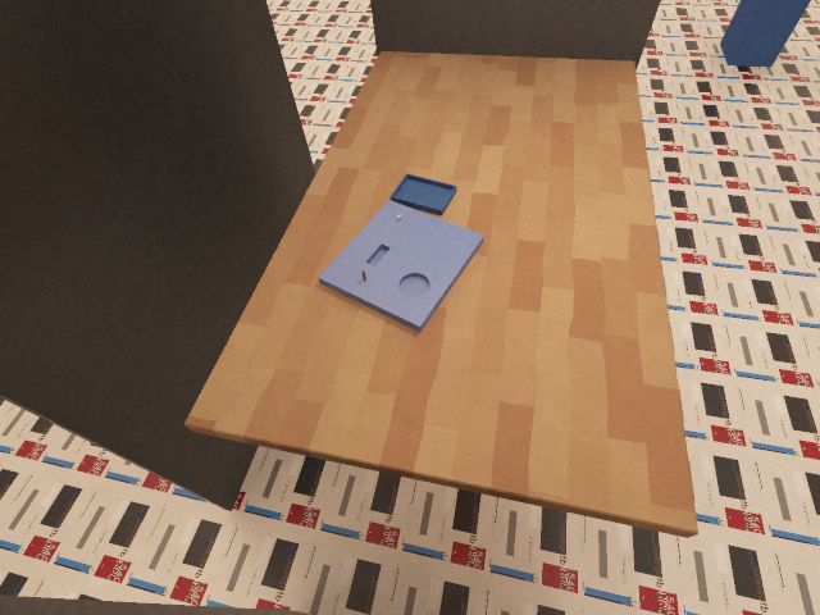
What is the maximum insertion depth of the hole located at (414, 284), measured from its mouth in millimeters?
9
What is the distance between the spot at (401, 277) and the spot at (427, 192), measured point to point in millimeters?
209
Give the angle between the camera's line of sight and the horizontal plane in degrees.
54
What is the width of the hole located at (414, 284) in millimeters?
46
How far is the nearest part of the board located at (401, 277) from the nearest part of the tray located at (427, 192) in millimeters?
11
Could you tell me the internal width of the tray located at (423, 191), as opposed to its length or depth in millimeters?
63
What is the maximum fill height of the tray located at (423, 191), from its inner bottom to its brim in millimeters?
9
